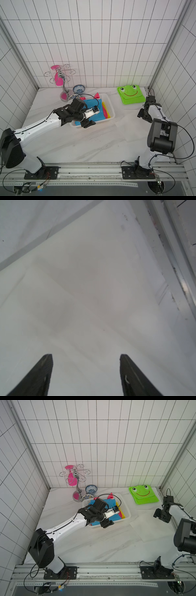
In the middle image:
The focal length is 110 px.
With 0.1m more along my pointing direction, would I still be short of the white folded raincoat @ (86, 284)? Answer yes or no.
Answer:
No
